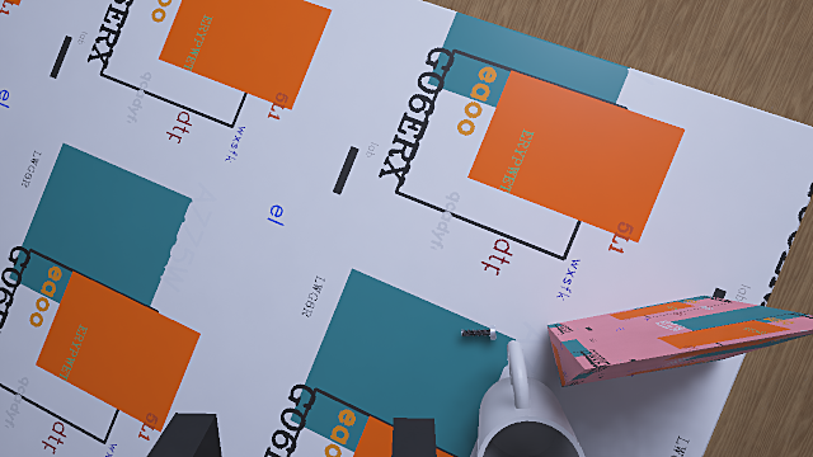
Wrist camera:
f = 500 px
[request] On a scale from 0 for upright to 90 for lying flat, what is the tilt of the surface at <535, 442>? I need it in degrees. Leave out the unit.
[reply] 90
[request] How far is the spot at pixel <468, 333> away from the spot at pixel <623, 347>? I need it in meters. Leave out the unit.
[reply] 0.146
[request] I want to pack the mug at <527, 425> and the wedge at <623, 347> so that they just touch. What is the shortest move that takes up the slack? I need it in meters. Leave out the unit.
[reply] 0.008
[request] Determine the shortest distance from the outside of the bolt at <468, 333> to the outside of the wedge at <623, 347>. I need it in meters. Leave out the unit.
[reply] 0.041
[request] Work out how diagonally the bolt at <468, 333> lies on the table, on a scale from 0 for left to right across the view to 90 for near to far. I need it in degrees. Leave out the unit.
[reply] 3
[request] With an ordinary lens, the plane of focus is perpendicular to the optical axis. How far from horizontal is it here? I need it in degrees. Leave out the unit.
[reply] 10
